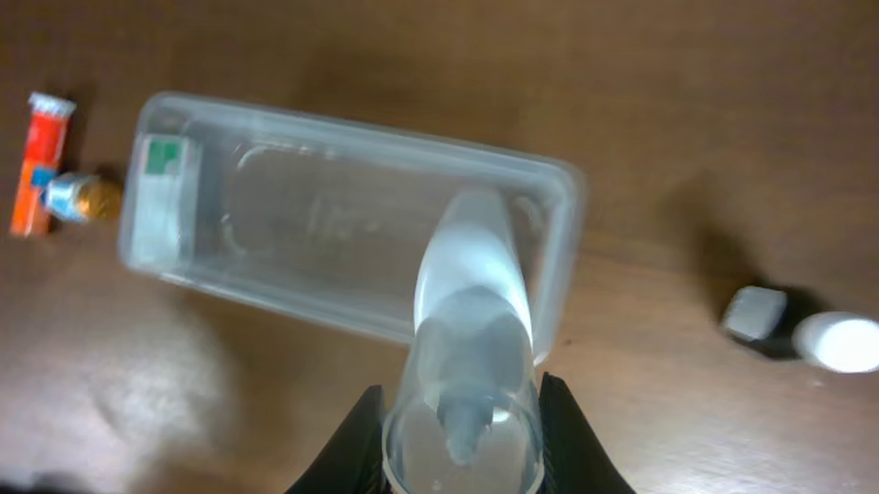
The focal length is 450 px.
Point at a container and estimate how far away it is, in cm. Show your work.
Pixel: (289, 201)
Edges: (331, 326), (368, 125)
Span in the image = √((368 − 331)² + (326 − 125)²) = 204 px
True span ≈ 18.5 cm
Distance = focal length × true span ÷ span in the image = 450 × 18.5 ÷ 204 = 40.8 cm
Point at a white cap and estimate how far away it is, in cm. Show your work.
Pixel: (838, 335)
Edges: (836, 312), (836, 371)
Span in the image = 371 − 312 = 59 px
True span ≈ 3.2 cm
Distance = focal length × true span ÷ span in the image = 450 × 3.2 ÷ 59 = 24.4 cm
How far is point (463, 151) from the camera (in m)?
0.384
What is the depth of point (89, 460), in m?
0.454
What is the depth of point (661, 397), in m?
0.353
